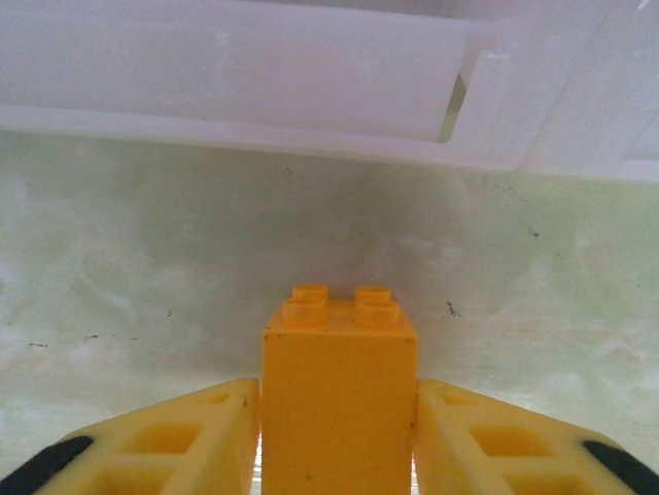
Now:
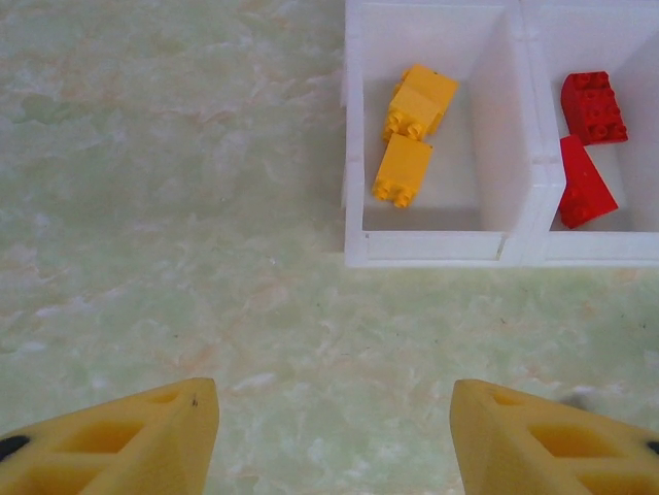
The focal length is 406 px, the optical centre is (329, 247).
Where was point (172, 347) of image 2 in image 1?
out of view
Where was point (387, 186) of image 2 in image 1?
out of view
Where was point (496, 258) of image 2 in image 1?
[441, 134]
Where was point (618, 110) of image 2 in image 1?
out of view
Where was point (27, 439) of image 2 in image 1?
on the gripper
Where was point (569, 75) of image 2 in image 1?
out of view
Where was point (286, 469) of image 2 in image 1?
out of view
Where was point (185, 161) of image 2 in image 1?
out of view
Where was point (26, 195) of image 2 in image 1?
out of view
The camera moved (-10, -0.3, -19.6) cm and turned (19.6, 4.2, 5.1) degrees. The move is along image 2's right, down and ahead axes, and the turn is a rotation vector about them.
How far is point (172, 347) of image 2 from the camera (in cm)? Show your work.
Match in image 1: out of view, so can't triangulate
Estimated depth ≈ 28.7 cm
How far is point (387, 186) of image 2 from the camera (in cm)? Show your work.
Match in image 1: out of view, so can't triangulate
Estimated depth ≈ 29.0 cm
